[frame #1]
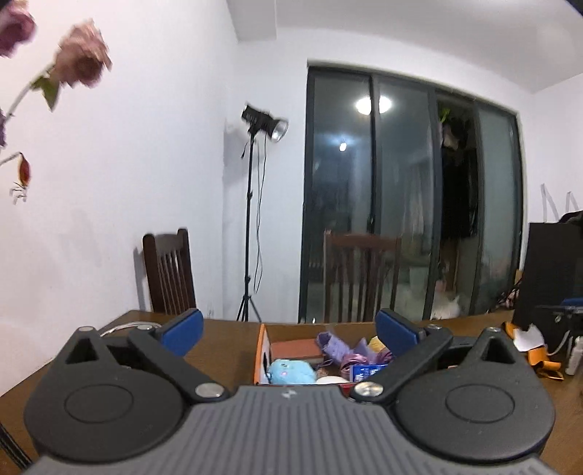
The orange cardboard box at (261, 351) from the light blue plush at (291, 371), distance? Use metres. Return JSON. {"value_m": 0.06}
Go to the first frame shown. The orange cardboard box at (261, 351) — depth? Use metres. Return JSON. {"value_m": 0.44}
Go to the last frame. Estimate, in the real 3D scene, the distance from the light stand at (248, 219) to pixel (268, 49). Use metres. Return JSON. {"value_m": 1.47}
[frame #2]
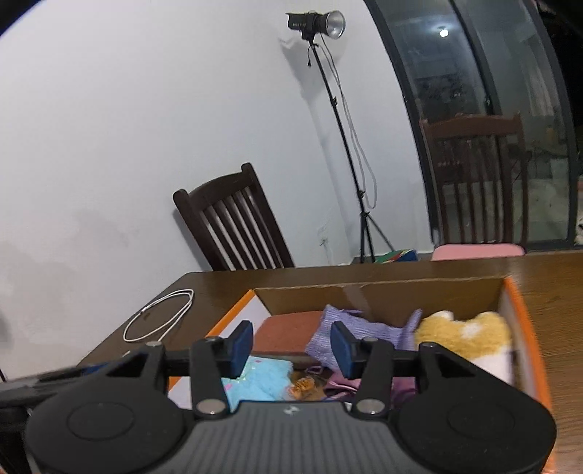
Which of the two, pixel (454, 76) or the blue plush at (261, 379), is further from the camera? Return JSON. {"value": "pixel (454, 76)"}
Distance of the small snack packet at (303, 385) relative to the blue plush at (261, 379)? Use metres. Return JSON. {"value_m": 0.04}
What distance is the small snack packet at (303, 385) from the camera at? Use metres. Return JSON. {"value_m": 0.26}
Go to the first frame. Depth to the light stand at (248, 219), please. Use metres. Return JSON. {"value_m": 1.80}
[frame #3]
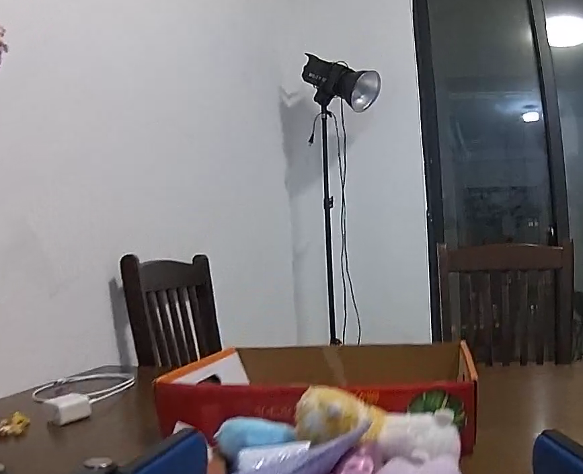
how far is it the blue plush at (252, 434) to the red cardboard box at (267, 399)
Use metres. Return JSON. {"value_m": 0.07}
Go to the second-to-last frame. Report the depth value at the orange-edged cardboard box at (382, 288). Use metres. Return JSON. {"value_m": 0.30}
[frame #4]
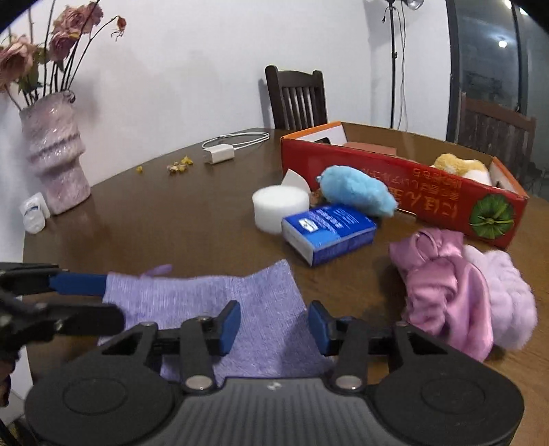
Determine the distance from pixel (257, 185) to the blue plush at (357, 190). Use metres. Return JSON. {"value_m": 0.19}
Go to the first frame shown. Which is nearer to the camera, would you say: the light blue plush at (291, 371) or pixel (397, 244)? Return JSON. {"value": "light blue plush at (291, 371)"}
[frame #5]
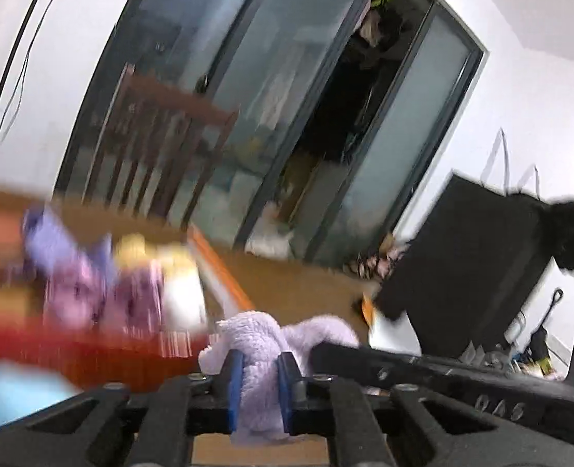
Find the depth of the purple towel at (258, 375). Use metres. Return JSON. {"value_m": 0.14}
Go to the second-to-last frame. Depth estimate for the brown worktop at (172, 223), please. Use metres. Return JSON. {"value_m": 0.30}
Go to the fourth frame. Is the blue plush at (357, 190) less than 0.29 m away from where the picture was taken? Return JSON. {"value": true}
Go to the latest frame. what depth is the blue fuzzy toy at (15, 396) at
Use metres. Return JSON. {"value_m": 0.16}
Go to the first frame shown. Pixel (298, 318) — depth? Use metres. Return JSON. {"value_m": 2.10}
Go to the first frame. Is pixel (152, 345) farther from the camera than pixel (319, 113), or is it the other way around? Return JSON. {"value": "pixel (319, 113)"}
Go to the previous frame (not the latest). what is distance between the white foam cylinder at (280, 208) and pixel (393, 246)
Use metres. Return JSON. {"value_m": 0.11}
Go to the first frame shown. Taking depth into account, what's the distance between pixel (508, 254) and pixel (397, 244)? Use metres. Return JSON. {"value_m": 1.90}
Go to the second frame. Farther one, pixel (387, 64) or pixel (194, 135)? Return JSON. {"value": "pixel (387, 64)"}
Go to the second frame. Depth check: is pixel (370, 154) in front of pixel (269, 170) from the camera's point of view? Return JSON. {"value": false}
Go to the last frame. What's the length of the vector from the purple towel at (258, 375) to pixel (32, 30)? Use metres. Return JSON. {"value_m": 1.84}
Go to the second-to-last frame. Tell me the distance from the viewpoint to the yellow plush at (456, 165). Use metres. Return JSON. {"value_m": 0.32}
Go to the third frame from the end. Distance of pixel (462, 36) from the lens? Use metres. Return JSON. {"value_m": 2.17}
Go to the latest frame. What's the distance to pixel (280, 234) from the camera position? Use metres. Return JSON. {"value_m": 3.05}
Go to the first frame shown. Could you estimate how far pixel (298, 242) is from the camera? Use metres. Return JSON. {"value_m": 2.02}
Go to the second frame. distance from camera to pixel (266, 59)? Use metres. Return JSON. {"value_m": 1.17}
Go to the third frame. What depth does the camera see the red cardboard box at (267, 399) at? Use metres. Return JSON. {"value_m": 0.46}
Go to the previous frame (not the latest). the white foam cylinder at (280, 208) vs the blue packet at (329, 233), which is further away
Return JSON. {"value": "white foam cylinder"}
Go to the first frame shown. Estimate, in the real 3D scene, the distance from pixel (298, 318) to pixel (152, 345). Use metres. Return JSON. {"value_m": 2.10}
